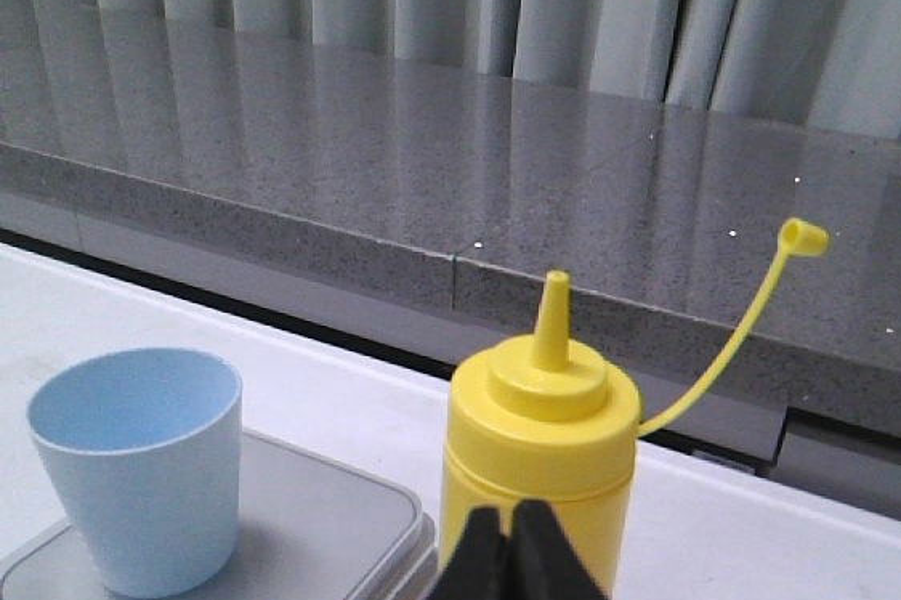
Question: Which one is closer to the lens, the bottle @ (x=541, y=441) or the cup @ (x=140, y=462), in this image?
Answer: The bottle

